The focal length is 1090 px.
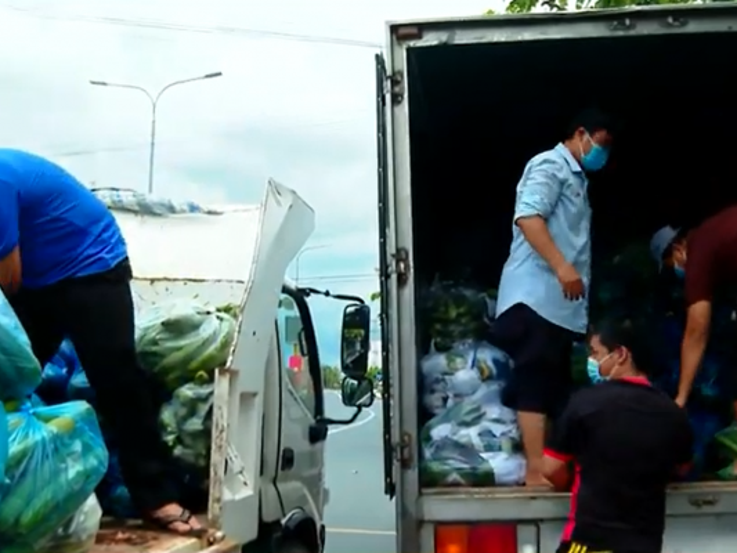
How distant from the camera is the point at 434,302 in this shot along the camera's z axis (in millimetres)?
4986

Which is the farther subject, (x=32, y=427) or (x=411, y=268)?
(x=411, y=268)

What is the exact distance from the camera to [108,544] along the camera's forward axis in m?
3.34

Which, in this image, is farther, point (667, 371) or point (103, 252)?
point (667, 371)

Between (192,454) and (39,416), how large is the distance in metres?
1.15

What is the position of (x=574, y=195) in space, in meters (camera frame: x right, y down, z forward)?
(0.82, -0.32, 4.35)

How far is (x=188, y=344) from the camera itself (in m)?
4.12

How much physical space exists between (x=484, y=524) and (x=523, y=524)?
13 centimetres

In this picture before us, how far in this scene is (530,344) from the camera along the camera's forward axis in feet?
13.7

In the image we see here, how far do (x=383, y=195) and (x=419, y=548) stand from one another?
49.1 inches

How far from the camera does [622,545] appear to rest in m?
3.46

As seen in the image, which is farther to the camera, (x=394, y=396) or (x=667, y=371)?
(x=667, y=371)

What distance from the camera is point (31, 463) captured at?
271cm

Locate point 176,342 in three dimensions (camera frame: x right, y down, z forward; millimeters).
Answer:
(-725, 248, 4124)

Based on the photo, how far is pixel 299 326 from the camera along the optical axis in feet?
18.0

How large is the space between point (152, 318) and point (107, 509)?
0.74 m

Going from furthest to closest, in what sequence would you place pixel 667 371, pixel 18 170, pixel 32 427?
pixel 667 371, pixel 18 170, pixel 32 427

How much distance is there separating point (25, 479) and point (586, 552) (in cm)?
178

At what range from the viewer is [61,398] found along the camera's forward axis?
4.10 meters

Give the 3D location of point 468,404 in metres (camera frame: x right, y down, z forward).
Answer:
(0.39, 0.49, 4.22)

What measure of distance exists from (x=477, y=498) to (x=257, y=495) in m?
0.98

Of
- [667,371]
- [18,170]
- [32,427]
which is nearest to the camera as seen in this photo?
[32,427]

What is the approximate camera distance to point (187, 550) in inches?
130
